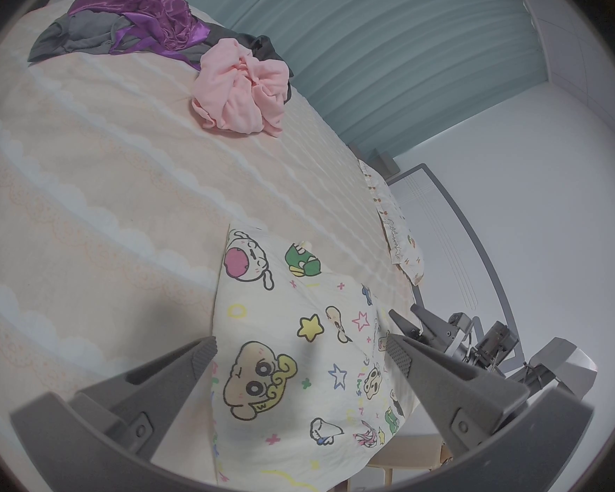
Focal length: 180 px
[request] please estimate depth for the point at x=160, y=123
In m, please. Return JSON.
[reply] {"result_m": 0.134}
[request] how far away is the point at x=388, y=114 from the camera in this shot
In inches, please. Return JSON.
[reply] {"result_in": 48.6}
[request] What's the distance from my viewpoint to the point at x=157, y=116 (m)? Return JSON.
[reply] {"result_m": 0.132}
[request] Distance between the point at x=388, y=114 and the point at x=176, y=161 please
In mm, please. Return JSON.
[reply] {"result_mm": 1690}
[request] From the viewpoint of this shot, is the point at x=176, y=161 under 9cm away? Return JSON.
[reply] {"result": false}
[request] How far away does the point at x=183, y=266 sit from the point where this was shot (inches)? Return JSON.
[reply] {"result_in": 4.6}
